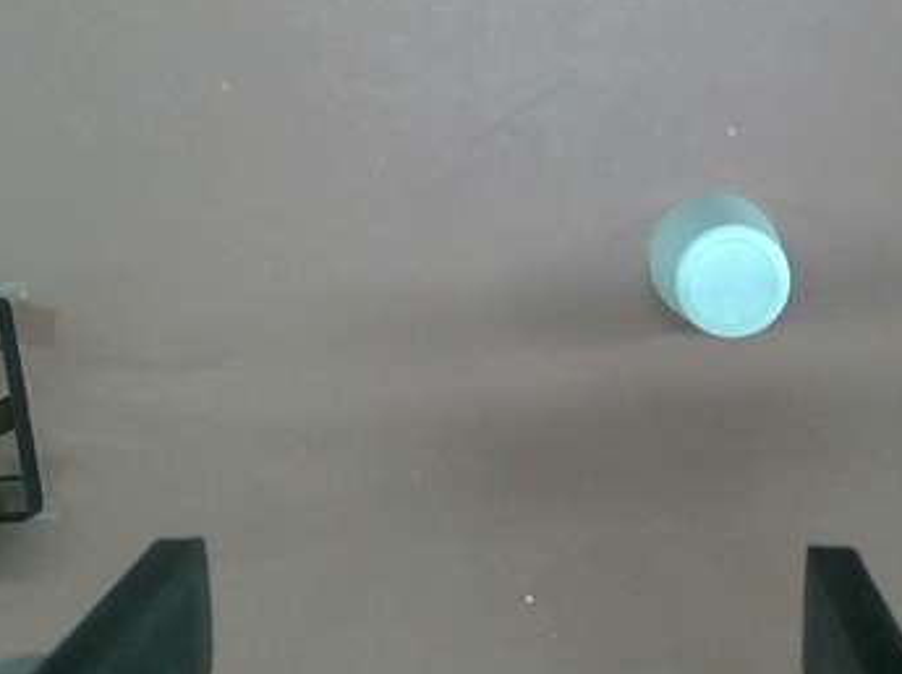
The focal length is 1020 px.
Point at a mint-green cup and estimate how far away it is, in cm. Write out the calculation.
Pixel: (720, 265)
Edges: (675, 312), (768, 219)
Span in pixels = sqrt((768 - 675)**2 + (312 - 219)**2) = 132 px
Real span ~ 6.5 cm
Depth = focal length * real span / span in pixels = 1020 * 6.5 / 132 = 50.2 cm
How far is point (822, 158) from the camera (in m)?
0.571
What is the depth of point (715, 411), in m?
0.584
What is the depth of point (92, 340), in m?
0.587
